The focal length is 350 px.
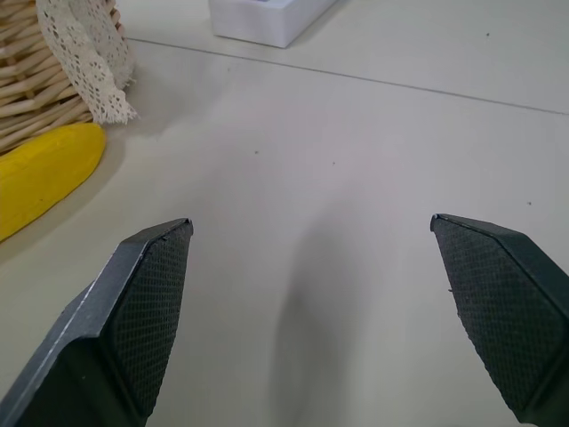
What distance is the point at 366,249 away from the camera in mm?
154

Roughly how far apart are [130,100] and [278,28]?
0.423 ft

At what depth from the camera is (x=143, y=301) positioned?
6.6 cm

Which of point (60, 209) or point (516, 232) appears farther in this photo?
point (60, 209)

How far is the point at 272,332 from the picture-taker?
0.428 ft

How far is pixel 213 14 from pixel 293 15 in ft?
0.223

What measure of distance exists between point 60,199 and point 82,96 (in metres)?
0.071

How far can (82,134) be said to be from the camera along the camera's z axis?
199mm

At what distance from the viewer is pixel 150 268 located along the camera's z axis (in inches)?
2.76

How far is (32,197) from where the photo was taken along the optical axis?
178mm

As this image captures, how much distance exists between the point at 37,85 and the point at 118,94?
43 millimetres

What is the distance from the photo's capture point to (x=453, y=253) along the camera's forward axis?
0.292 ft

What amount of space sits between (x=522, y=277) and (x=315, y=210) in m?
0.111

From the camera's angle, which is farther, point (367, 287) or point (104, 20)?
point (104, 20)

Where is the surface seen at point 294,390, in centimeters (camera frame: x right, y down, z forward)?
(0.5, 6.0, 11.7)

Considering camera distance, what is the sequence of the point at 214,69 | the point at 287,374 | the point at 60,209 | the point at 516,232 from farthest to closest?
the point at 214,69, the point at 60,209, the point at 287,374, the point at 516,232

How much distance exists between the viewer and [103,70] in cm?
21.5

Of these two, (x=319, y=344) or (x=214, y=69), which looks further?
(x=214, y=69)

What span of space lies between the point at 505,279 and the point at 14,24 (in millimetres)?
241

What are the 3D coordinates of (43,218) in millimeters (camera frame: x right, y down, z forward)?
(-123, 3, 182)

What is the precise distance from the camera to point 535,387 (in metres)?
0.062

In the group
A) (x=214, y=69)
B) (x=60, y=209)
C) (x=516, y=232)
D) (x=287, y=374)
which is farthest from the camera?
(x=214, y=69)

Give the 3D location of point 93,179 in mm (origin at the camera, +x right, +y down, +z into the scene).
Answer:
(-106, -19, 200)
